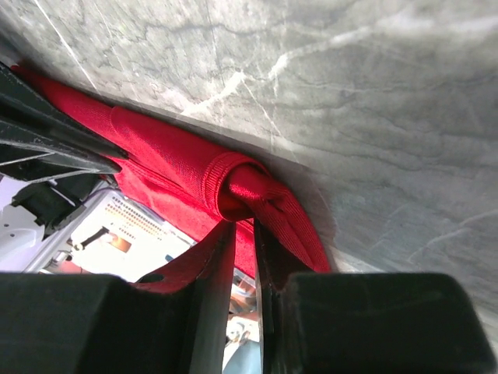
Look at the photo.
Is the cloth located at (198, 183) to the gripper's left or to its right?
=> Left
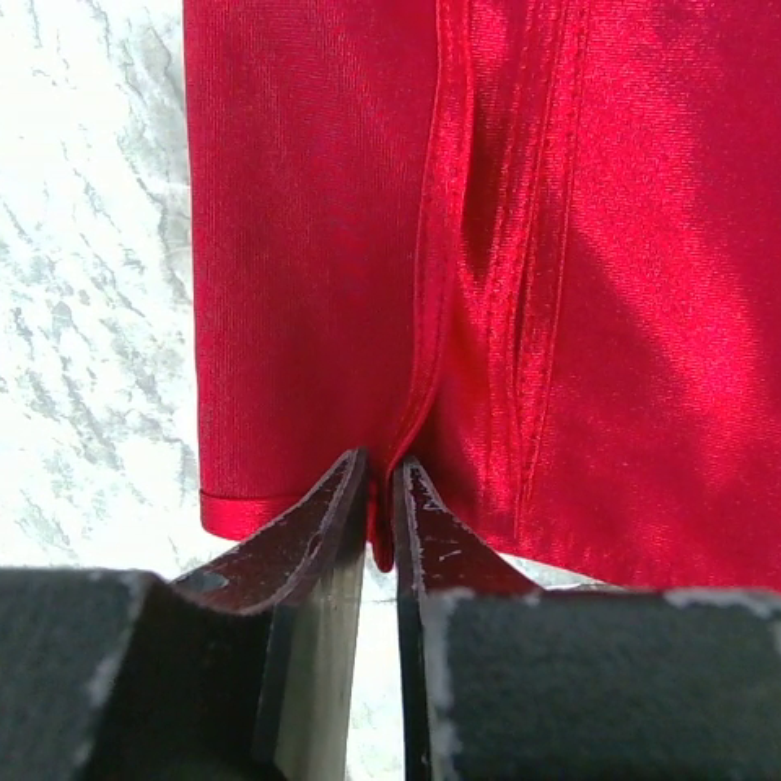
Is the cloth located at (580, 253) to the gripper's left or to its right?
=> Right
